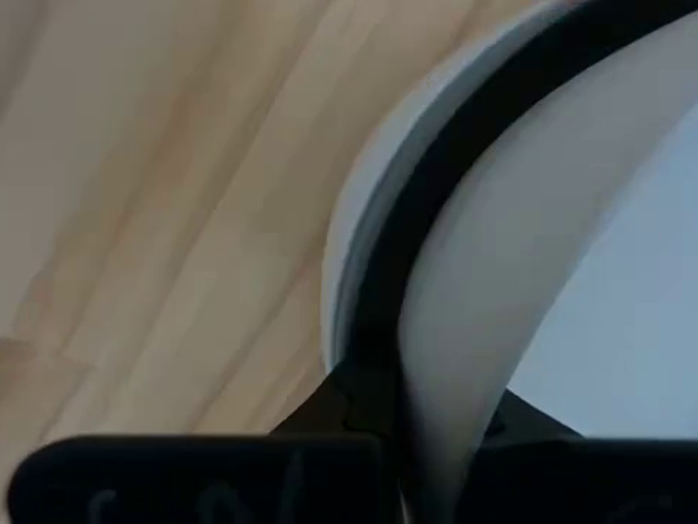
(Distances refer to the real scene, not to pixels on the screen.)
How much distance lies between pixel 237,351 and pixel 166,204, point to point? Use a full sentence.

The actual distance between pixel 237,351 and pixel 166,204 is close to 2.2 inches.

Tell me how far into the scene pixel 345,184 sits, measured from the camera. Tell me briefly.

Along the camera's viewing axis, pixel 345,184 is 6.0 inches out.

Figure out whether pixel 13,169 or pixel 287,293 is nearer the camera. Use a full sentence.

Pixel 287,293 and pixel 13,169 differ in depth, and the closer of them is pixel 13,169.

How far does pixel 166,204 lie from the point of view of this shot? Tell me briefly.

The picture puts pixel 166,204 at a depth of 5.5 inches.

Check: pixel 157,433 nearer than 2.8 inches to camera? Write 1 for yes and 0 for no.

0

